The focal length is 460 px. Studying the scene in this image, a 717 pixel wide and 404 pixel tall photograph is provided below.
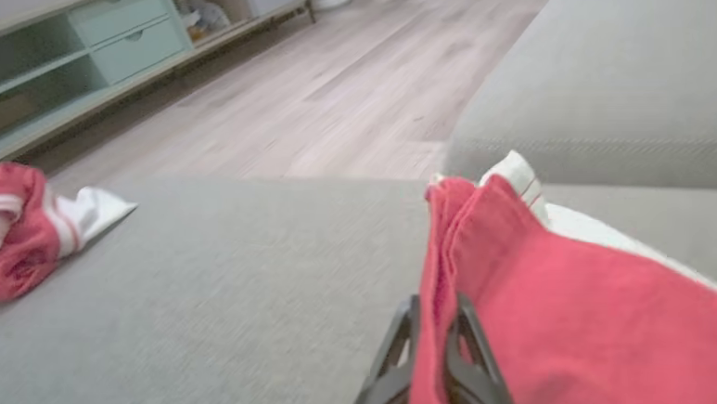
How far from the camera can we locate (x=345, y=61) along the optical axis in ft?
7.177

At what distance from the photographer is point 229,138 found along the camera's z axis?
1.751 metres

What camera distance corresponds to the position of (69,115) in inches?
76.36

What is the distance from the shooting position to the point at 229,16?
275.5 centimetres

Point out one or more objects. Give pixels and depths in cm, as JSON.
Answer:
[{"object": "red garment", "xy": [652, 403], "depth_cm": 13.2}, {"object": "TV cabinet", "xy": [67, 48], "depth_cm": 204.9}]

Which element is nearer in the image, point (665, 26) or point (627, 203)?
point (627, 203)

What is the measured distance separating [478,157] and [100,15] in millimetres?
2012

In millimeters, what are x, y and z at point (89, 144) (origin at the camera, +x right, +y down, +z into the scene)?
(-1121, -230, 2154)

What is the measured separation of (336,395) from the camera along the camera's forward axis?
0.667 ft

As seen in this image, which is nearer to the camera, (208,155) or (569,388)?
(569,388)

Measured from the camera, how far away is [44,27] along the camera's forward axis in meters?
2.040

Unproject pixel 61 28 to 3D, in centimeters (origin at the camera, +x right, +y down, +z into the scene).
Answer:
(-111.1, -64.5, 199.2)

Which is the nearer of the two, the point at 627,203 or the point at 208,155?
the point at 627,203

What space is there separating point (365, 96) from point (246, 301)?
60.14 inches

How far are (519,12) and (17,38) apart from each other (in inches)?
82.35

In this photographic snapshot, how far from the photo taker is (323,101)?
5.951 ft

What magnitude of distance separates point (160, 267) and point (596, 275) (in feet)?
1.002

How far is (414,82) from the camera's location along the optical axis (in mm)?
1735
